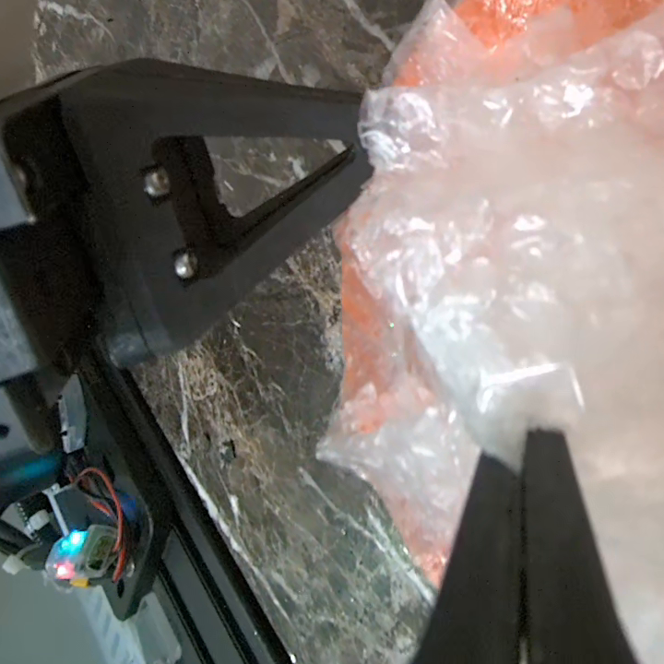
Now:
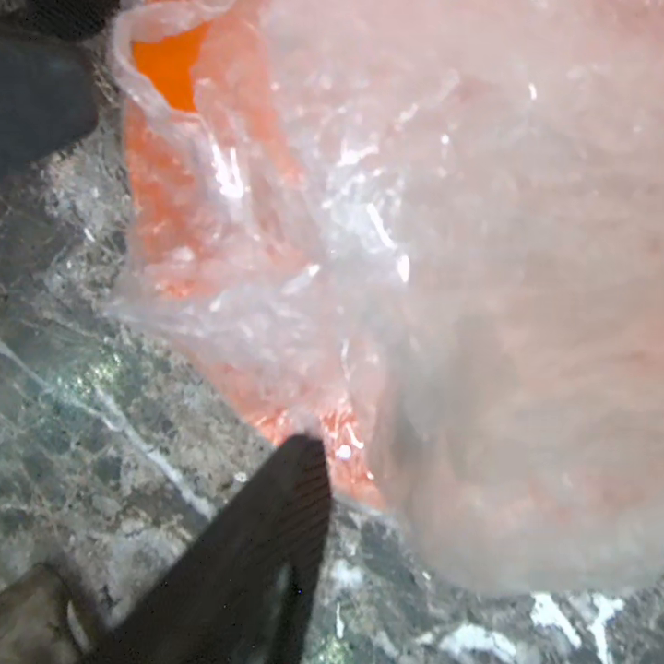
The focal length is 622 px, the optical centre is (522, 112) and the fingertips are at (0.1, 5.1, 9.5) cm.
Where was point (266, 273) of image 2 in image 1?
[408, 412]
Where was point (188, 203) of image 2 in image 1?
[374, 350]
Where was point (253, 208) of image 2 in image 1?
[405, 351]
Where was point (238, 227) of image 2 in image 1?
[399, 369]
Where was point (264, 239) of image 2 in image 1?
[410, 379]
